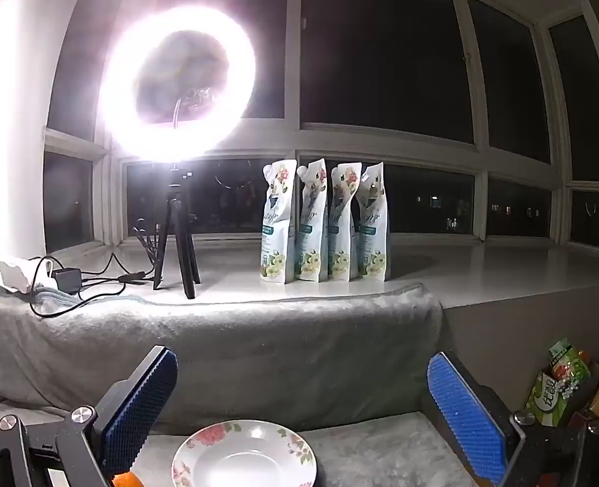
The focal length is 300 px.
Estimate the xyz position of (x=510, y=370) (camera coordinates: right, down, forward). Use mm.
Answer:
(430, 250, 468)

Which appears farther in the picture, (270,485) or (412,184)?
(412,184)

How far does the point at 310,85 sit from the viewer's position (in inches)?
43.41

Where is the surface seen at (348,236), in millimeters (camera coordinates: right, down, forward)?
(89, -14, 552)

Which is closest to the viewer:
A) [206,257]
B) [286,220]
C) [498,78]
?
[286,220]

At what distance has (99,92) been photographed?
90.2 cm

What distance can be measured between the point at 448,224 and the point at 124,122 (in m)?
1.310

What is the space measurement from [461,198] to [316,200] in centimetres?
102.9

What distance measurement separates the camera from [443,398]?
9.3cm

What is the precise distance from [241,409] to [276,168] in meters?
0.413

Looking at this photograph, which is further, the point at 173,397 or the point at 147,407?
the point at 173,397

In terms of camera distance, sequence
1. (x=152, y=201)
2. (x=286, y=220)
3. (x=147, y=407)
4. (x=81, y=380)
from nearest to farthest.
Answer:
1. (x=147, y=407)
2. (x=81, y=380)
3. (x=286, y=220)
4. (x=152, y=201)

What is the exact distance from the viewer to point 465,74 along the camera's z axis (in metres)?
1.181

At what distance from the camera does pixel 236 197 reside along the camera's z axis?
116.1 centimetres

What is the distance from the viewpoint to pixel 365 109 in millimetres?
1152

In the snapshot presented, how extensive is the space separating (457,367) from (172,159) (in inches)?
18.84

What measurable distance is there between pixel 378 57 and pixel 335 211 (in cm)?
98.4

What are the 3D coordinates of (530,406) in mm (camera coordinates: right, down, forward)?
(544, 368, 477)

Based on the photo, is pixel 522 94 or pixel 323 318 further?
pixel 522 94

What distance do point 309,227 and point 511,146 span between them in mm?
1372

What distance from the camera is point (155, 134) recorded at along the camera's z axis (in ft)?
1.420

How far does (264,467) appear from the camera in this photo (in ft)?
1.022

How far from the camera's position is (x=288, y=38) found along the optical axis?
1027mm
